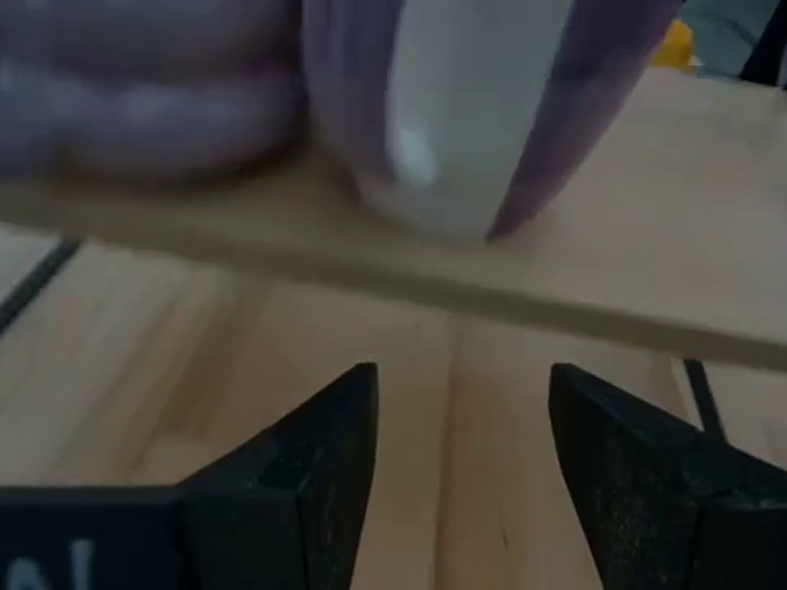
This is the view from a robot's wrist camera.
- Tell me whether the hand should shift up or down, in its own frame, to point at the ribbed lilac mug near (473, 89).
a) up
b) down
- a) up
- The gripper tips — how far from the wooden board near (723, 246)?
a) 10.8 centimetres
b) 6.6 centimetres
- a) 10.8 centimetres
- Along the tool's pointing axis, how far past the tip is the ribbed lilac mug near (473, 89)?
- 1.8 centimetres
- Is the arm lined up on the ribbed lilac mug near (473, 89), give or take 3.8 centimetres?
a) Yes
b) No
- b) No
